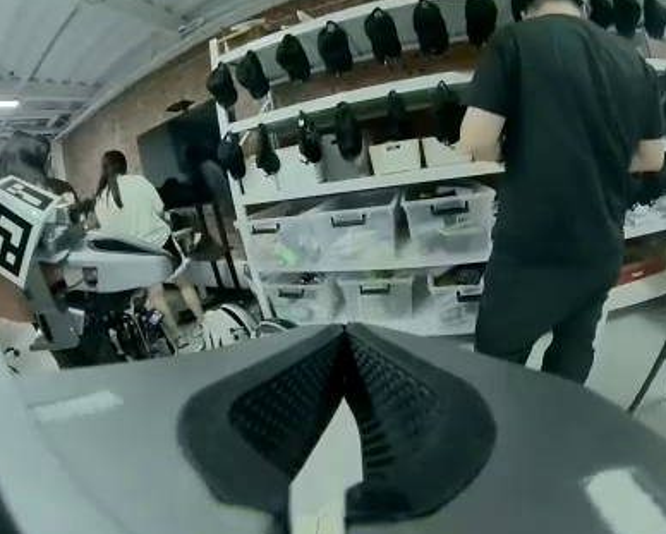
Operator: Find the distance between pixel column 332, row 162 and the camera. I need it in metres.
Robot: 1.197m
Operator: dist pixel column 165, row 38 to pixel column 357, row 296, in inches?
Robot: 119.8in
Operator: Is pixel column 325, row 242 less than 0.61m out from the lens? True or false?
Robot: false
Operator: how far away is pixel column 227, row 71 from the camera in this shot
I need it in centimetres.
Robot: 109.2cm
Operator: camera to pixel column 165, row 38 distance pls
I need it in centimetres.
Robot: 172.5cm
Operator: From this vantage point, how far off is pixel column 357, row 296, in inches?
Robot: 59.3in
